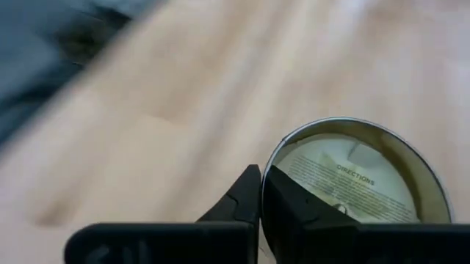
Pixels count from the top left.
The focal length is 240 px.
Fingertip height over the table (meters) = 0.118
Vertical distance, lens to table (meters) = 0.221
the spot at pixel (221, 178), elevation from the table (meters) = 0.000
